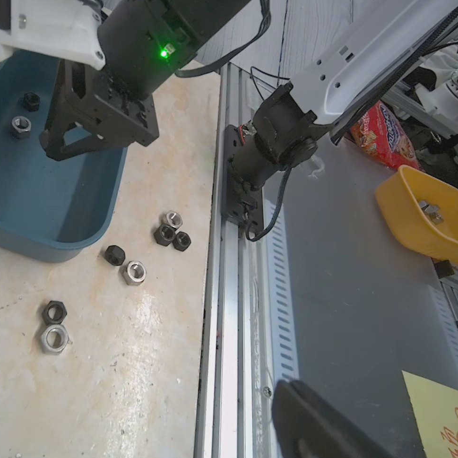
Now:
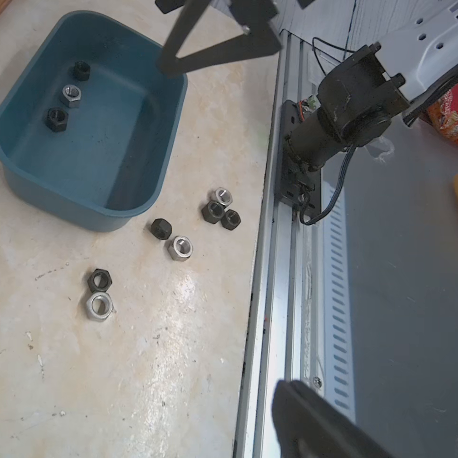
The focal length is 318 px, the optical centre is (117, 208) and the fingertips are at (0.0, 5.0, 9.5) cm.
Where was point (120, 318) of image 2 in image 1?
[76, 349]
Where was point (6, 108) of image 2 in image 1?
out of view
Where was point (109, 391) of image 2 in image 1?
[67, 426]
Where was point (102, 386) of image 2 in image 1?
[60, 422]
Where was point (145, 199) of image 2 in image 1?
[96, 229]
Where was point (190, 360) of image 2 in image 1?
[148, 384]
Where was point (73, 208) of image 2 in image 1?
[24, 243]
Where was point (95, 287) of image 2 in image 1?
[49, 320]
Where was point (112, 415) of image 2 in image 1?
[70, 451]
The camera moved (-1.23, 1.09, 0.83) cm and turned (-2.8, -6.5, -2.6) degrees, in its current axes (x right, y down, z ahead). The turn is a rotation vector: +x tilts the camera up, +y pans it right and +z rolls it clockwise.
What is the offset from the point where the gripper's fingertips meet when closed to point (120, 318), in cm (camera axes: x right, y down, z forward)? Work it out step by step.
Same point in image 1: (76, 349)
Lens distortion: small
With the camera's turn undone = (76, 349) rotated by (2.8, 6.5, 2.6) degrees = (107, 328)
Parallax in x = 107 - 120 = -13 px
Pixels from centre = 107 - 117 = -10 px
Depth = (focal length * move right - pixels from centre * move ahead) / parallax = (318 * (-1.23) - (-10) * 0.83) / (-13) = (-391.14 - (-8.3)) / (-13) = -382.84 / (-13) = 29.4 cm
Right of the camera ≈ 0.3 cm
Down from the camera ≈ 9.5 cm
From the fingertips = (right, down, depth) - fingertips = (0.3, 9.5, 29.4) - (0.0, 5.0, 9.5) = (0.3, 4.5, 19.9) cm
Is that point where the fingertips would close? no
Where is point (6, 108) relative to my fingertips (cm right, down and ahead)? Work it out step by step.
Same point in image 1: out of view, so can't triangulate
Estimated depth ≈ 29.0 cm
Right of the camera ≈ -10.1 cm
Down from the camera ≈ -8.6 cm
From the fingertips = (right, down, depth) - fingertips = (-10.1, -8.6, 29.0) - (0.0, 5.0, 9.5) = (-10.1, -13.6, 19.5) cm
Is that point where the fingertips would close? no
